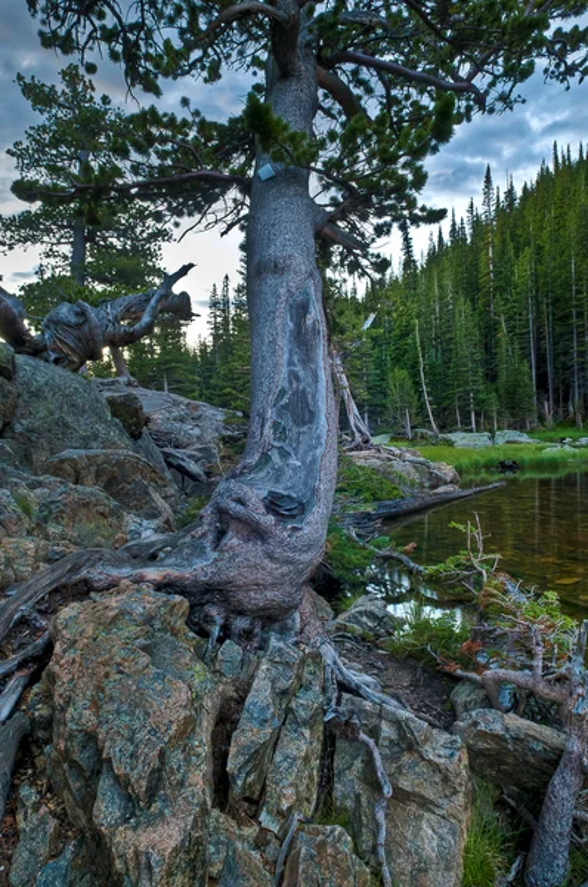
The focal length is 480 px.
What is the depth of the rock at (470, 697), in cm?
353.3
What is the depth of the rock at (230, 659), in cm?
301.0
